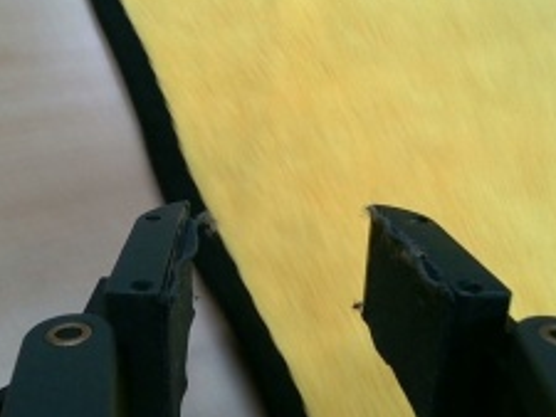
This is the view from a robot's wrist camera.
- What's the 3D distance the spot at (418, 183) to the spot at (265, 319)? Report lengths in centimeters.
= 7.4
- is the camera less than 6cm away from the spot at (142, 176)
= No
- Please give distance of the spot at (332, 25) from the spot at (90, 77). Report lengths in centimeters.
= 10.0
- What's the camera's distance to the spot at (332, 25)? Report lengths in centimeters.
= 22.2
